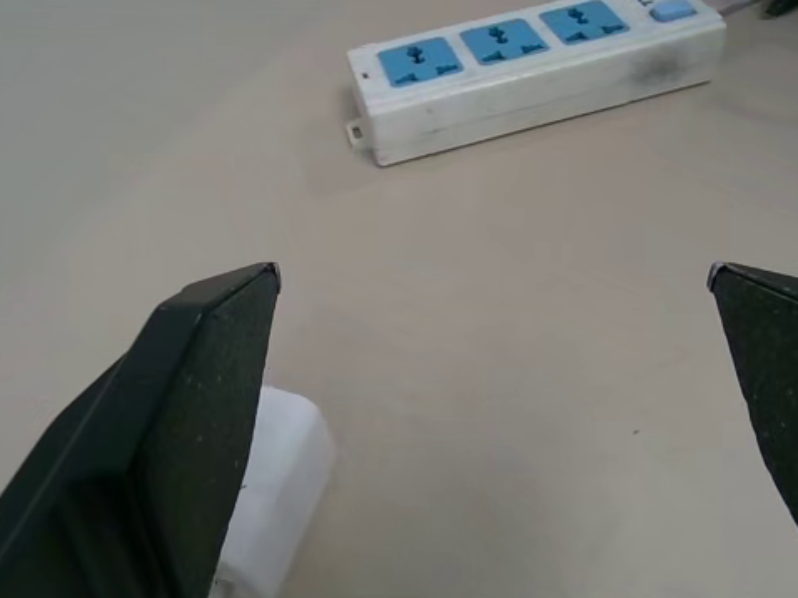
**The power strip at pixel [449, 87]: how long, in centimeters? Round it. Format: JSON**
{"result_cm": 17}

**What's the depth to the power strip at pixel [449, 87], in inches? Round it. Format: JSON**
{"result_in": 11}

